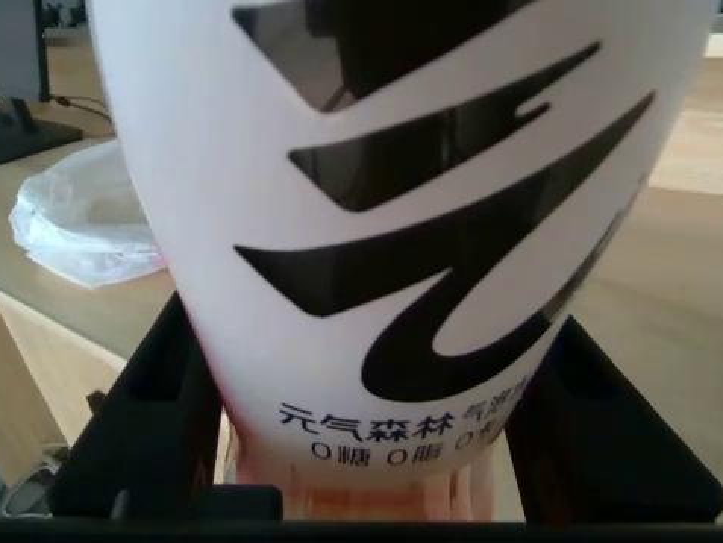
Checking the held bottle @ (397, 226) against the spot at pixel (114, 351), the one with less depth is the held bottle @ (397, 226).
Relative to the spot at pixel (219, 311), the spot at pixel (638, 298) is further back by 353 mm.
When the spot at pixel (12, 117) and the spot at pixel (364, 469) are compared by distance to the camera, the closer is the spot at pixel (364, 469).
